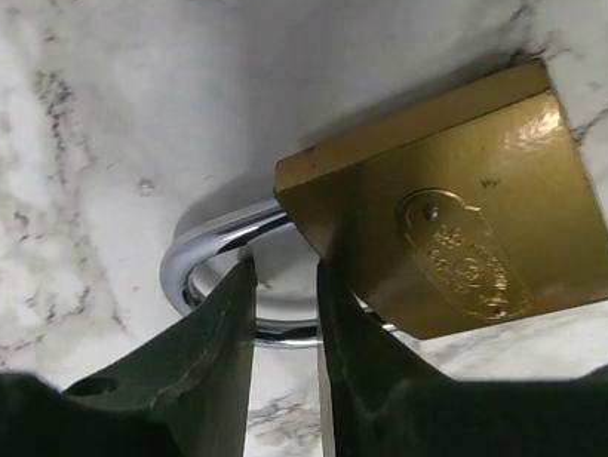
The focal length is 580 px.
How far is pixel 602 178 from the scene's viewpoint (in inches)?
4.55

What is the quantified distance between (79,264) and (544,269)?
0.11m

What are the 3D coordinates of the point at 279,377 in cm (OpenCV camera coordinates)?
(-0.8, 5.2, 20.5)

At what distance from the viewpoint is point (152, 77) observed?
102 millimetres

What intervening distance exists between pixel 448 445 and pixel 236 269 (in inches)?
4.27

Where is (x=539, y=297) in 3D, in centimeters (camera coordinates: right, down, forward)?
(5.1, 1.5, 12.6)

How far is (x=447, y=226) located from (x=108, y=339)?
0.12m

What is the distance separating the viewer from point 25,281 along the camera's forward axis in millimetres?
162

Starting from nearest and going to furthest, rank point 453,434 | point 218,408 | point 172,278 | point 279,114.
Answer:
point 453,434
point 218,408
point 279,114
point 172,278

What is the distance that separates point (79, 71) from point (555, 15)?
80 mm

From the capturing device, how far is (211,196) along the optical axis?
0.13 metres

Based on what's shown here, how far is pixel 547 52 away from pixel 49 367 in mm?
192

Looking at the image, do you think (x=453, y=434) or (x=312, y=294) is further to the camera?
(x=312, y=294)

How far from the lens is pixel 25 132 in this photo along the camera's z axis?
115mm

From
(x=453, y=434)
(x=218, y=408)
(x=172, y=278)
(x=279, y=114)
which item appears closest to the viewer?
(x=453, y=434)

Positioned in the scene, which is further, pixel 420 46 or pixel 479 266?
pixel 479 266

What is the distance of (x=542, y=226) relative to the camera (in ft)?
0.35

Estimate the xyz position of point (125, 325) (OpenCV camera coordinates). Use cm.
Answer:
(-5.5, 3.0, 18.0)

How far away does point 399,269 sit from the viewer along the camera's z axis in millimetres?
126

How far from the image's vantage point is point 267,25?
92 millimetres

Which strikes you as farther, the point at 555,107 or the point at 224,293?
the point at 224,293

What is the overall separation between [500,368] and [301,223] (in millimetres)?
106

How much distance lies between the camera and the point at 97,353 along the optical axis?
19.8 cm
